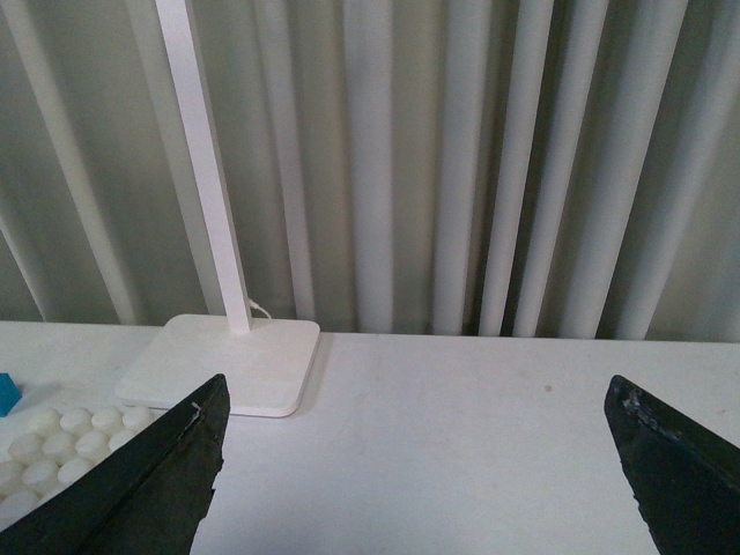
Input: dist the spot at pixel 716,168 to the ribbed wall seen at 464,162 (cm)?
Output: 27.2 centimeters.
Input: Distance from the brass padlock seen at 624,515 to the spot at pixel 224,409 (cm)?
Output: Can't see any brass padlock.
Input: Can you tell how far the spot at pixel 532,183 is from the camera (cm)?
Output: 53.5 centimeters.
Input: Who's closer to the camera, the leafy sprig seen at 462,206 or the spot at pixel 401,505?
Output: Not visible.
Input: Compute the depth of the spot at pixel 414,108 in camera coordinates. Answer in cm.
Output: 50.8 centimeters.
